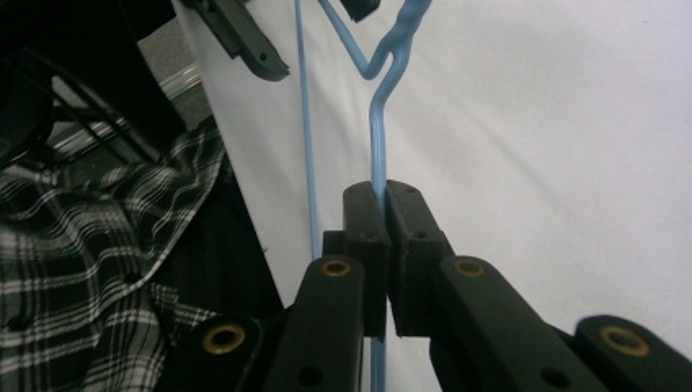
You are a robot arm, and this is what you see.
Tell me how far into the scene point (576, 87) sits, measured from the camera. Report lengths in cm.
Approx. 22.9 cm.
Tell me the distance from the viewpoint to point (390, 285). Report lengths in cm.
Approx. 8.4 cm.
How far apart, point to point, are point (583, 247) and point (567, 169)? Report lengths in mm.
Approx. 48 mm.
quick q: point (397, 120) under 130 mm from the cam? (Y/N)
N.
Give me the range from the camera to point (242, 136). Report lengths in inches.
Approx. 11.0 in.
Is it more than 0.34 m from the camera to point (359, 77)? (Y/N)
N.
